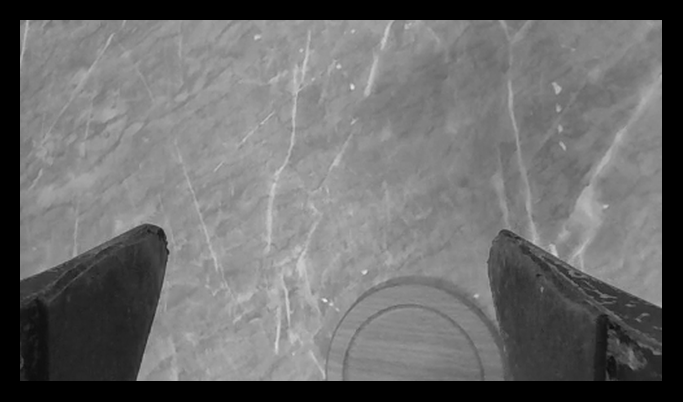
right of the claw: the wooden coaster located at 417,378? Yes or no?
yes

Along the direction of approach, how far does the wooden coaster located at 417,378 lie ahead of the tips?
13 mm

